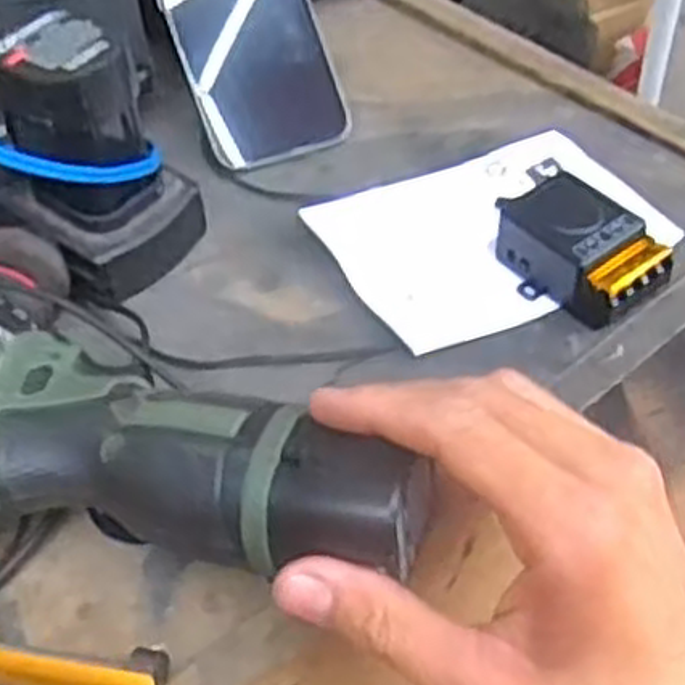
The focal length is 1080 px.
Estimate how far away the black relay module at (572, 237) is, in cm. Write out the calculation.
Edges: (498, 200), (650, 296)
Real span ≈ 7.6 cm
Span in pixels = √((650 − 498)² + (296 − 200)²) = 180 px
Distance = focal length × real span / span in pixels = 1080 × 7.6 / 180 = 45.6 cm
